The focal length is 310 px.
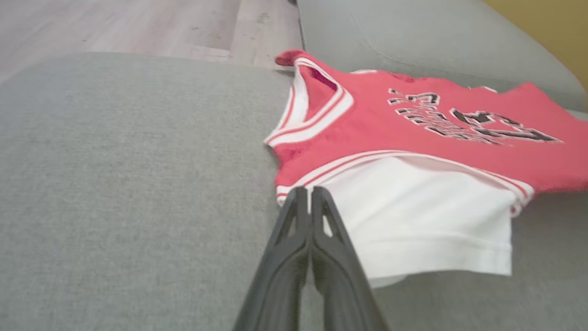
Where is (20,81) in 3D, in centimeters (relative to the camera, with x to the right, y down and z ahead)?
(-25.8, -7.9, 29.8)

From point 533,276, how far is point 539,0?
1.003 m

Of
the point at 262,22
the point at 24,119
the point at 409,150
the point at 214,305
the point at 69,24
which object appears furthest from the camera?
the point at 262,22

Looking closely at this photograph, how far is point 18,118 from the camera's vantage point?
0.837 ft

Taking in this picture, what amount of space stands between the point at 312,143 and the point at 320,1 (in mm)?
813

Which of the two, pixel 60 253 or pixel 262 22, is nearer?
pixel 60 253

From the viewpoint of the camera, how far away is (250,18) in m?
1.411

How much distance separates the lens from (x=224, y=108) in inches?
11.59

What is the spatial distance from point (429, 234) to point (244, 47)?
3.893ft

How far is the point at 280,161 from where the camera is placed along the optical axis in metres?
0.243

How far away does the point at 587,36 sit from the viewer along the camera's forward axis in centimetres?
70.5

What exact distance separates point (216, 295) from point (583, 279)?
25.9cm

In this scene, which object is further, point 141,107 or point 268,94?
point 268,94

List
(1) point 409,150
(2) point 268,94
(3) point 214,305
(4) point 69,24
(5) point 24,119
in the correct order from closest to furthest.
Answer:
1. (3) point 214,305
2. (1) point 409,150
3. (5) point 24,119
4. (2) point 268,94
5. (4) point 69,24

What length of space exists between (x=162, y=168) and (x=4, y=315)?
0.116 m

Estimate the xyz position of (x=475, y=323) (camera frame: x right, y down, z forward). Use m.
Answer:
(0.109, 0.095, 0.179)

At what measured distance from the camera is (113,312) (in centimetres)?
15.8

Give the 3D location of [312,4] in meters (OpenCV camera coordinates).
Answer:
(0.059, -0.523, 1.020)

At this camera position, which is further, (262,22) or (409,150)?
(262,22)

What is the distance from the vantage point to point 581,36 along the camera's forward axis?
722 millimetres

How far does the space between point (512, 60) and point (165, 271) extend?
741 millimetres

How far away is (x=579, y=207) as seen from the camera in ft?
0.870

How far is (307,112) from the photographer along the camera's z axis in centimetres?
28.8
